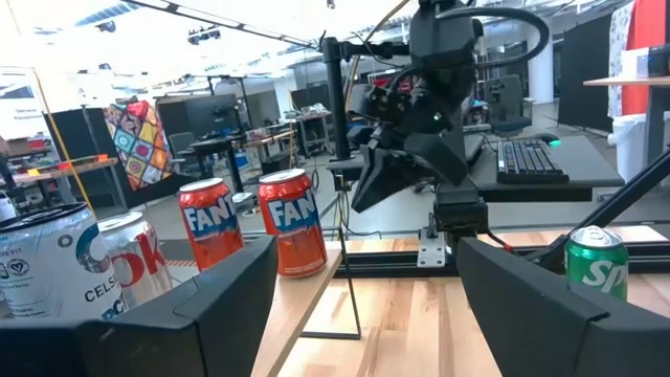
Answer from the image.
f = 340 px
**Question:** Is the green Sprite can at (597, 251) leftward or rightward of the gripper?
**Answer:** right

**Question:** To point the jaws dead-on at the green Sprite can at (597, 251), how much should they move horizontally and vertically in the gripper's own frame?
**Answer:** 30.1 centimeters to the right, 15.1 centimeters down

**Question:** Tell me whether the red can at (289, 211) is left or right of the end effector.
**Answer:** left

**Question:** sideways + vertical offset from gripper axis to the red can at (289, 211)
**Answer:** 6.6 centimeters to the left, 9.7 centimeters down

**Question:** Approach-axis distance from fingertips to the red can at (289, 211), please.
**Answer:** 25.7 centimeters

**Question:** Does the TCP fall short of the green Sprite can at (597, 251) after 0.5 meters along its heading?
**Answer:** no

